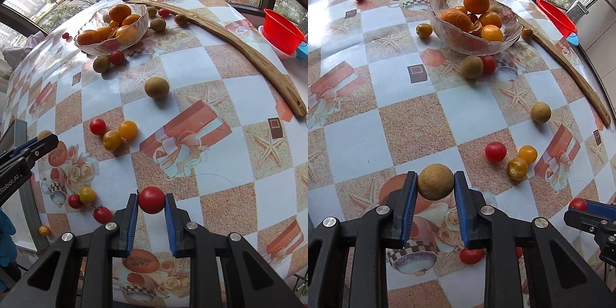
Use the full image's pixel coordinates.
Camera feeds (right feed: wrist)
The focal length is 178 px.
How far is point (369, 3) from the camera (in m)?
0.238
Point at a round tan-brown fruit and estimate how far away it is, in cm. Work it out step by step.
Position in the image: (435, 186)
Endpoints: (435, 163), (435, 201)
Apparent size = 201 - 163 = 38 px
Real size ≈ 2.5 cm
Depth = focal length * real size / apparent size = 178 * 2.5 / 38 = 11.7 cm
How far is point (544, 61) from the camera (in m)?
0.241
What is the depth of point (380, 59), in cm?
20.2
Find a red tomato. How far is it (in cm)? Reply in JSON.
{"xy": [495, 151], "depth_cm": 16.8}
